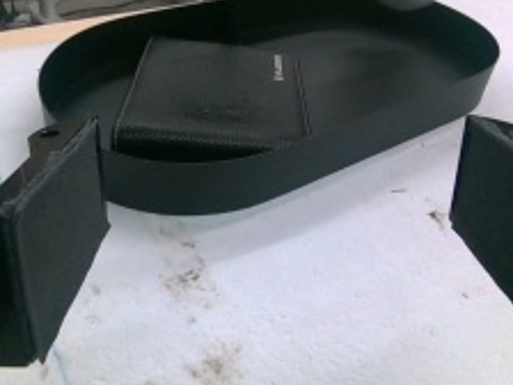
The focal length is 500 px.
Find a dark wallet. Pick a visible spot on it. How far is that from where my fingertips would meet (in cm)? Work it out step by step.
Where the fingertips would meet: pixel (278, 175), depth ~ 11.4 cm
Dark wallet: pixel (214, 106), depth ~ 26.3 cm
Forward = object depth - fingertip depth = 26.3 - 11.4 = 14.9 cm
Right of the fingertips ~ -2.1 cm
Down from the fingertips ~ -2.6 cm
Distance = sqrt(forward**2 + right**2 + down**2) = sqrt(14.9**2 + (-2.1)**2 + (-2.6)**2) = 15.3 cm
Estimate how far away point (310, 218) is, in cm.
22.6
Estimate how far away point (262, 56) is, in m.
0.32
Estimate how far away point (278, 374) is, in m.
0.17
